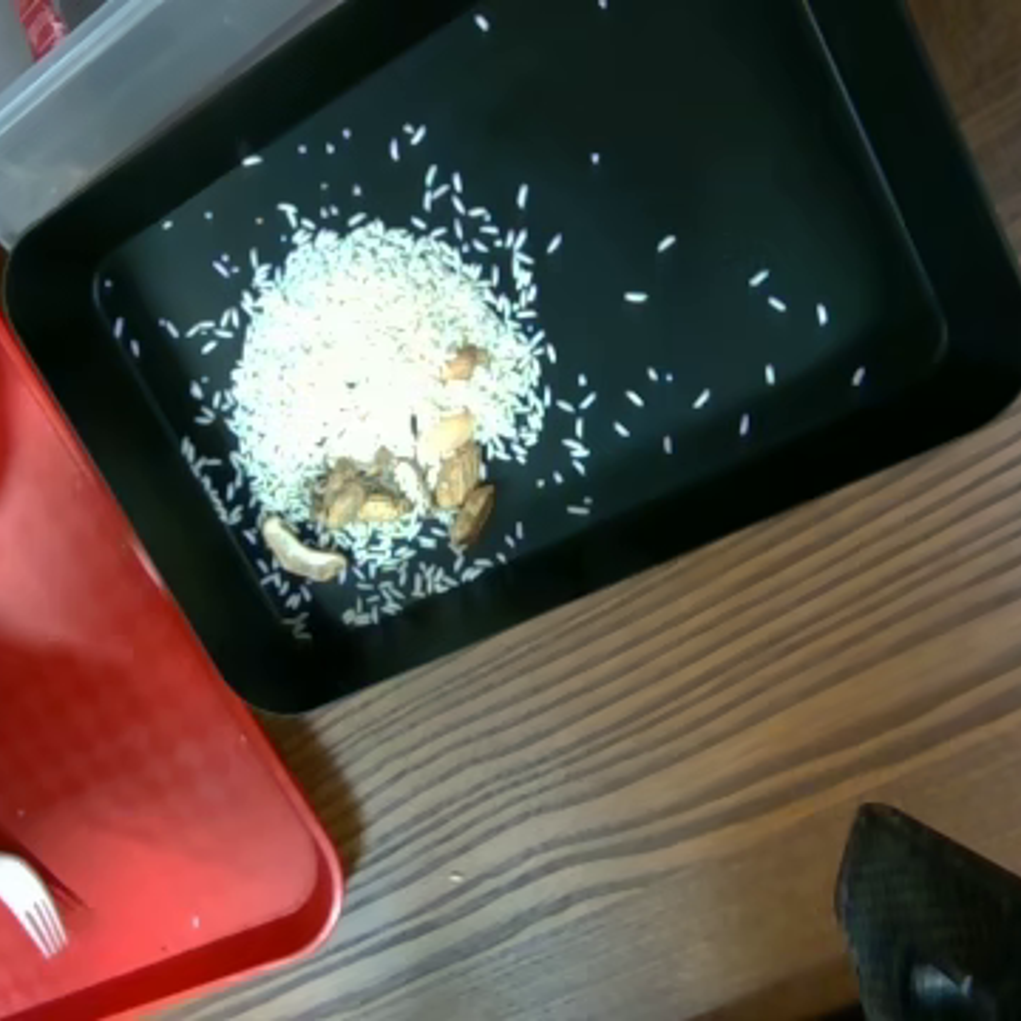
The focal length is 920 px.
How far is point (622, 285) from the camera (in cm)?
29.4
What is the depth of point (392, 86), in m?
0.292
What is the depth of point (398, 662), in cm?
33.7
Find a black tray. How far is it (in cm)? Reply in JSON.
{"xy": [755, 109], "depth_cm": 27.1}
